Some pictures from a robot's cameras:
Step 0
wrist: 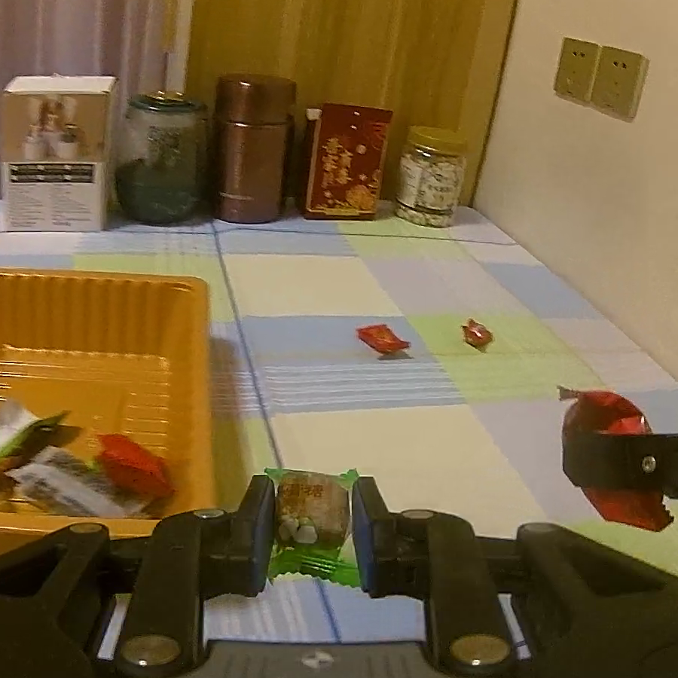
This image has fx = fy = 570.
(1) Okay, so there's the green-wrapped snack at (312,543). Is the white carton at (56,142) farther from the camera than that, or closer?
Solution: Farther
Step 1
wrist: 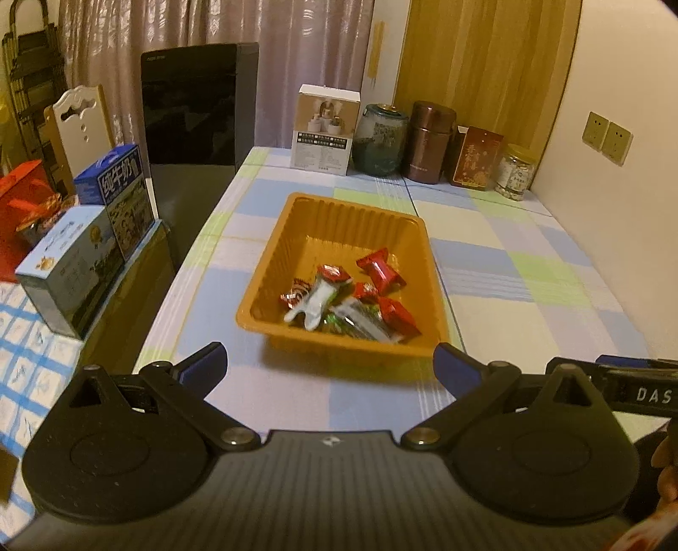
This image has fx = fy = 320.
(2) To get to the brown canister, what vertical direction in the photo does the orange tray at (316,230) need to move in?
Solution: Up
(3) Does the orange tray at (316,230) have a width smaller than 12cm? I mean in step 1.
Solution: No
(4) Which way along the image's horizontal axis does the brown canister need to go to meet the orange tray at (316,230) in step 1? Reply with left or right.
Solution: Left
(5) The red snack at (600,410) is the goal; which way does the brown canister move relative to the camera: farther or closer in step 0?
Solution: Closer
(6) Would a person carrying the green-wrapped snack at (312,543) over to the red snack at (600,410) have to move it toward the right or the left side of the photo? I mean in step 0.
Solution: Right
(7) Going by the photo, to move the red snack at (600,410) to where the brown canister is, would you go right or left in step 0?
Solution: Left
